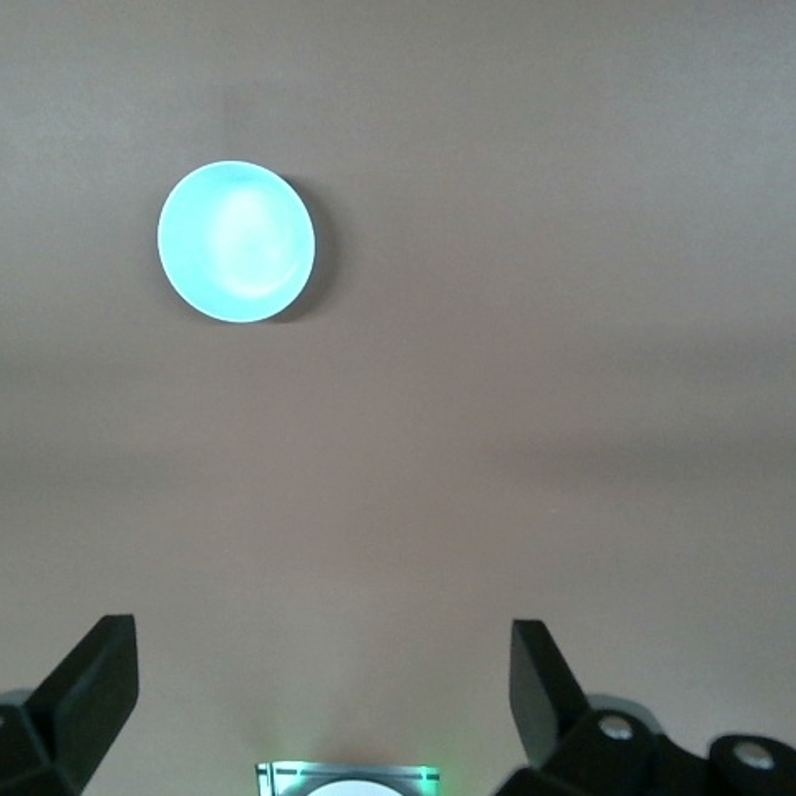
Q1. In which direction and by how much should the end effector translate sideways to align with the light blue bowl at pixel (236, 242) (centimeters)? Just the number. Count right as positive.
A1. -10

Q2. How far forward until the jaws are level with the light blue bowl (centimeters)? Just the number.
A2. 38

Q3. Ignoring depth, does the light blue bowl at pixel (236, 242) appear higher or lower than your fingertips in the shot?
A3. higher

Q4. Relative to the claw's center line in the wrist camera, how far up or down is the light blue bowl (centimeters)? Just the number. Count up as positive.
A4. +15

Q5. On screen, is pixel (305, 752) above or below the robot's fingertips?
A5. below

